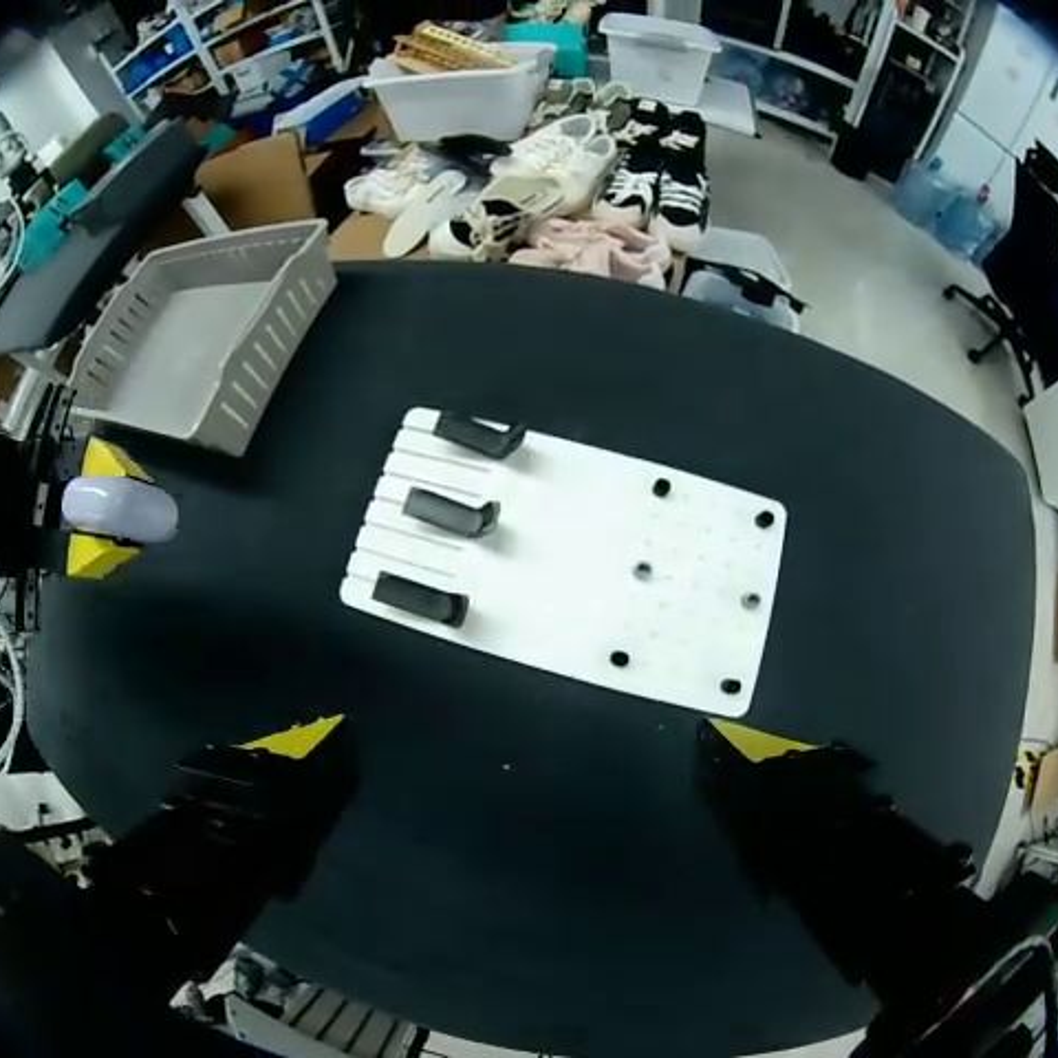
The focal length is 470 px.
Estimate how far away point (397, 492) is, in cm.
33.1
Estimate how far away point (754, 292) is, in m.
0.954
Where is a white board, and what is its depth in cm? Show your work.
Location: (598, 567)
Opposite edges: (540, 667), (600, 450)
Apparent span = √((600 − 540)² + (667 − 450)²) = 225 px
True span ≈ 15.7 cm
Distance from the camera = focal length × true span ÷ apparent span = 470 × 15.7 ÷ 225 = 32.8 cm
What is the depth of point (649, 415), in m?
0.340
